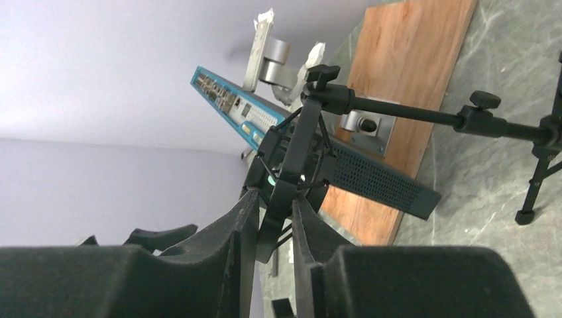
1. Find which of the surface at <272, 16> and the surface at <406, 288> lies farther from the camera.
surface at <272, 16>
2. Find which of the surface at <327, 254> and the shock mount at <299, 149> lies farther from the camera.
shock mount at <299, 149>
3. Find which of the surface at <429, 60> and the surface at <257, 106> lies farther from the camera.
surface at <429, 60>
